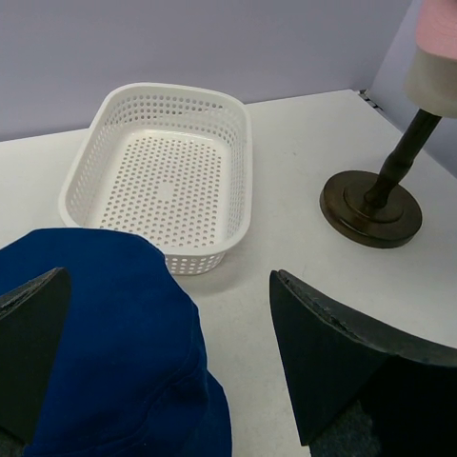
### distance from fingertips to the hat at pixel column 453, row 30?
32.5cm

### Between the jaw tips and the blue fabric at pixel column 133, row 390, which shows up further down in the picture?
the blue fabric at pixel column 133, row 390

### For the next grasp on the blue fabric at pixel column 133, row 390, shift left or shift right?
left

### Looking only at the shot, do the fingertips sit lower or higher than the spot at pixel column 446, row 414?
higher

